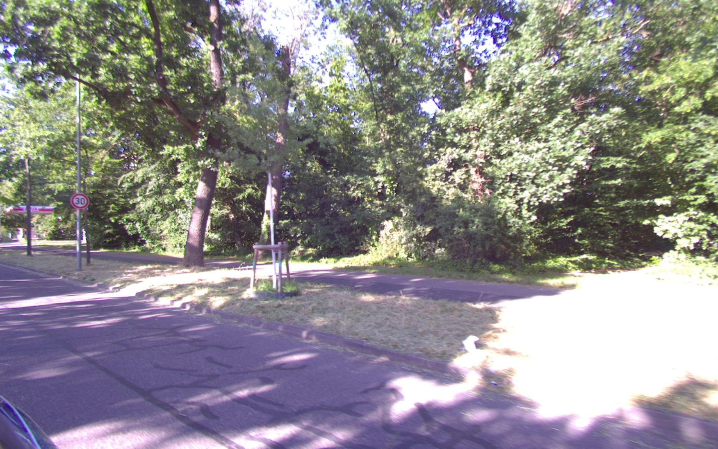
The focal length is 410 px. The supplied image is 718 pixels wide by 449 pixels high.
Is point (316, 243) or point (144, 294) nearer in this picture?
point (144, 294)

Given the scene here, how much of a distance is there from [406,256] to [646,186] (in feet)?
34.5

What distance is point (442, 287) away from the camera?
9.84 meters

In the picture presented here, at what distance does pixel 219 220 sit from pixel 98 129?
834 centimetres

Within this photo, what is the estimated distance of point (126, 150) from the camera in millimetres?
26779

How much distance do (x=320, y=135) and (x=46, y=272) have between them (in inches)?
578

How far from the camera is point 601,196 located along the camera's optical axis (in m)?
19.5

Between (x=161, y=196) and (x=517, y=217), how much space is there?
69.9 feet

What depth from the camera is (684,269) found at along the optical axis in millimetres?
12016

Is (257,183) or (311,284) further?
(257,183)

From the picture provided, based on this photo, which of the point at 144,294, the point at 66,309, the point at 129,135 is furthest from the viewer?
the point at 129,135

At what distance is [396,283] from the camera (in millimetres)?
10915

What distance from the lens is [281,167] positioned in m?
8.96

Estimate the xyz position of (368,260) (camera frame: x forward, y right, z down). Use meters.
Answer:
(16.58, 0.40, 1.42)

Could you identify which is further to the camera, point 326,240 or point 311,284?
point 326,240

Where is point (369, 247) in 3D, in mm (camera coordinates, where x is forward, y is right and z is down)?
(17255, 441, 940)

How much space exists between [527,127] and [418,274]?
5.38 metres

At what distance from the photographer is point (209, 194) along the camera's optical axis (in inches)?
598

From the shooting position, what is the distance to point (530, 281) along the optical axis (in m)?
10.6

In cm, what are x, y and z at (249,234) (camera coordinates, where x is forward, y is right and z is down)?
(2334, -628, 55)

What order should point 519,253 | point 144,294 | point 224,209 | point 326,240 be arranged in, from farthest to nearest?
point 224,209 → point 326,240 → point 519,253 → point 144,294

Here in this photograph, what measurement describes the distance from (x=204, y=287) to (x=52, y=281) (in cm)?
831

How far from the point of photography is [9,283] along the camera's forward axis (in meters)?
13.1
